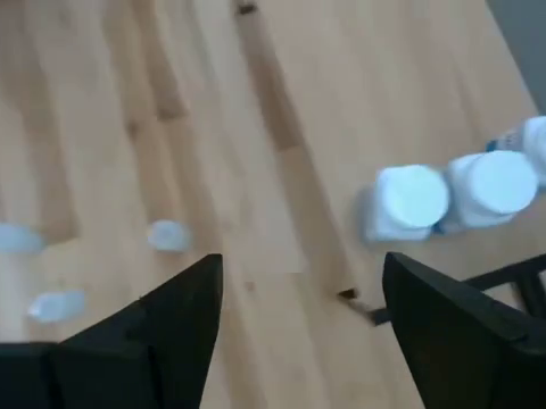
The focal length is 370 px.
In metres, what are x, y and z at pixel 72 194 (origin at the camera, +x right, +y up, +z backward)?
(-0.259, 0.012, -0.472)

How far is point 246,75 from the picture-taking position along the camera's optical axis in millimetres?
493

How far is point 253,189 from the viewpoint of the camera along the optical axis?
46.7 cm

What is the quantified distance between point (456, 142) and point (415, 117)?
4.1 cm

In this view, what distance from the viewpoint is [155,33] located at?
50.6 centimetres

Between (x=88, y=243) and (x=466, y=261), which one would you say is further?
(x=88, y=243)

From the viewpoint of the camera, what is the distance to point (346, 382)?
1.398 feet

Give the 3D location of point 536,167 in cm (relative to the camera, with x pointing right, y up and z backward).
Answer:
(17.4, 2.4, -24.5)

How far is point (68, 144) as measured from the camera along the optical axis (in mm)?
483

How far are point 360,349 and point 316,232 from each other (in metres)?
0.146

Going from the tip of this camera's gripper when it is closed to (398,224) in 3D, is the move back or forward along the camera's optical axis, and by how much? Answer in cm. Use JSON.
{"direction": "forward", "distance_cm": 11.9}

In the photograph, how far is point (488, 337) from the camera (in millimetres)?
62

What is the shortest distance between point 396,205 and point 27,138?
19.23 inches

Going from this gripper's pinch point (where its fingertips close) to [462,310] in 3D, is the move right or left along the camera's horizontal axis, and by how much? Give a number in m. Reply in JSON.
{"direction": "right", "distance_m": 0.026}

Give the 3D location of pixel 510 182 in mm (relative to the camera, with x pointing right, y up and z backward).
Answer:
(146, 14, -227)

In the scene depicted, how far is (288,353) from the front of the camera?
1.421 ft

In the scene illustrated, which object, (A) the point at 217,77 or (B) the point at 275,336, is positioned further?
(A) the point at 217,77

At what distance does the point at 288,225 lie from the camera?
45.8cm

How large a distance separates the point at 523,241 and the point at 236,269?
295mm

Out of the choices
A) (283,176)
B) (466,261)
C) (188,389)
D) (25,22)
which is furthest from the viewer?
(25,22)

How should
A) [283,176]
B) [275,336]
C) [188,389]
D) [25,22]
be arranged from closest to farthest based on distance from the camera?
[188,389], [275,336], [283,176], [25,22]

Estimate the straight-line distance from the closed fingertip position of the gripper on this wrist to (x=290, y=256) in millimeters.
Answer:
346

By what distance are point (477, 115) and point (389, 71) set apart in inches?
3.34

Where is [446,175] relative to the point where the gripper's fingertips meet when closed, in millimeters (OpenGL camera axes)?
(108, 39, -142)

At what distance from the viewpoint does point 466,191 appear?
0.232 metres

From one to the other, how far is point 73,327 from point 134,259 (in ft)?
0.360

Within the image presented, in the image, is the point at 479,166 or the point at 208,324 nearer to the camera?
the point at 208,324
